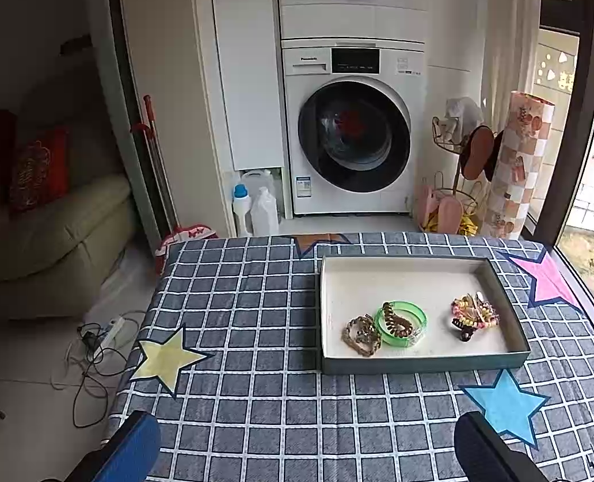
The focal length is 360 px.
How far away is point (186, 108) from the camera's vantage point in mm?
1168

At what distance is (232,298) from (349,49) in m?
1.20

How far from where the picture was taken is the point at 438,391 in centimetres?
39.1

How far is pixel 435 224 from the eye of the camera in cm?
162.7

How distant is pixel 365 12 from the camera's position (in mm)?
1208

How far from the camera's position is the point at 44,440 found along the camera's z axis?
2.792ft

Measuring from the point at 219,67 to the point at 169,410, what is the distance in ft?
4.55

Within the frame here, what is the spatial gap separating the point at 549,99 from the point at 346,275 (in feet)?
4.42

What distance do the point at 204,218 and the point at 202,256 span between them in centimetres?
80.2

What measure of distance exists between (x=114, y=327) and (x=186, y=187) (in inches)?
24.24

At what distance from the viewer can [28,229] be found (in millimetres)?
1032

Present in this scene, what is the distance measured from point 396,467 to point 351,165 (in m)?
1.33

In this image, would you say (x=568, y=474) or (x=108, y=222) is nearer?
(x=568, y=474)

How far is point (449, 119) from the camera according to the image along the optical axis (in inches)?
53.29

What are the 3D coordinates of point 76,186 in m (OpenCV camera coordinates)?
(-0.932, -0.278, 1.302)

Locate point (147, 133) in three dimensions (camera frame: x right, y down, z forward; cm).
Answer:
(-51.9, -39.8, 114.2)

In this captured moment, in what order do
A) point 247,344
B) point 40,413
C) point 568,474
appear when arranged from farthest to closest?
point 40,413, point 247,344, point 568,474

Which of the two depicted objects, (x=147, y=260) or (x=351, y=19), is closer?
(x=351, y=19)

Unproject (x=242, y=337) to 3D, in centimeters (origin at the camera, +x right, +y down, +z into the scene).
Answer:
(-7.8, 13.6, 48.9)

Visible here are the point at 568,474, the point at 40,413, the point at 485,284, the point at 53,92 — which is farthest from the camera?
the point at 53,92

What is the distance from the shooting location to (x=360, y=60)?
132.3 centimetres

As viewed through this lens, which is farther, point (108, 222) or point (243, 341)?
point (108, 222)

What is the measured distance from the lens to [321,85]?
4.575ft
